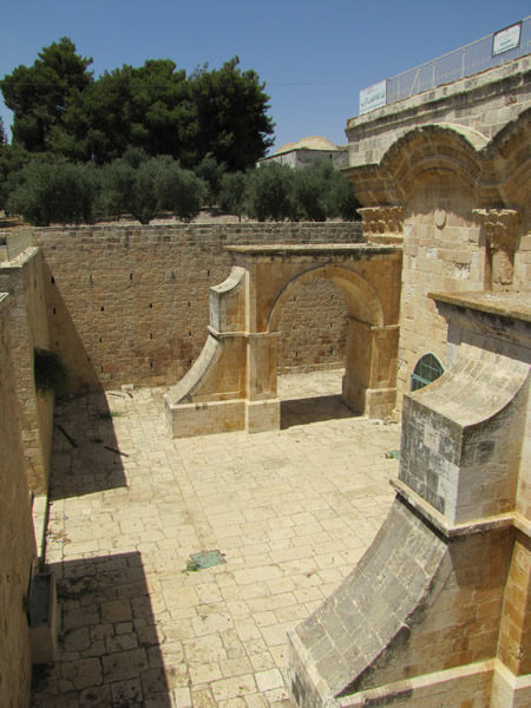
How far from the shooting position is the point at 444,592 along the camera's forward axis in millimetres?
4215

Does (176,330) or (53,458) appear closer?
(53,458)

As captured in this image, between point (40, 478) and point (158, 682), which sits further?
point (40, 478)

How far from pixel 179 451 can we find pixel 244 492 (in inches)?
80.6

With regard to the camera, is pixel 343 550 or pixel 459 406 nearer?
pixel 459 406

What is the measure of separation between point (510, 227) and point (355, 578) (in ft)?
19.8

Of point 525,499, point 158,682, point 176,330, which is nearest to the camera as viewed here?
point 525,499

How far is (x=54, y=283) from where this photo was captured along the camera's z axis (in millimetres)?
12750

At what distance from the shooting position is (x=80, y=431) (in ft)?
37.3

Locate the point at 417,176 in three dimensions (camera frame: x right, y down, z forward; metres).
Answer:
(2.79, -3.27, 10.46)

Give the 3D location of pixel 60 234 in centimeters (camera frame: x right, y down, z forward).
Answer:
(-454, -265, 1259)

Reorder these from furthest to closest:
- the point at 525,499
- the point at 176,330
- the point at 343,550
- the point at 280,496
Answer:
the point at 176,330
the point at 280,496
the point at 343,550
the point at 525,499

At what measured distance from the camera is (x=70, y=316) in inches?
514

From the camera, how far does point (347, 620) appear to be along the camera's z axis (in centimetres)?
452

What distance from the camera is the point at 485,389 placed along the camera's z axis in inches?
164

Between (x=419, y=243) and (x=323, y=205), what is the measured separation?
48.8 ft

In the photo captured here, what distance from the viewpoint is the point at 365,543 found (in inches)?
296

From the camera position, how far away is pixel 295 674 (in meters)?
4.79

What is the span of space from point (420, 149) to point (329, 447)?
5613mm

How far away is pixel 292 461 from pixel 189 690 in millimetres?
5114

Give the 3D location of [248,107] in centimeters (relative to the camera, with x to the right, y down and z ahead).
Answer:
(-97, -1394, 3222)

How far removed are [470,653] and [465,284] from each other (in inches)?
257

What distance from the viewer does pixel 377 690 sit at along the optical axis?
424 cm
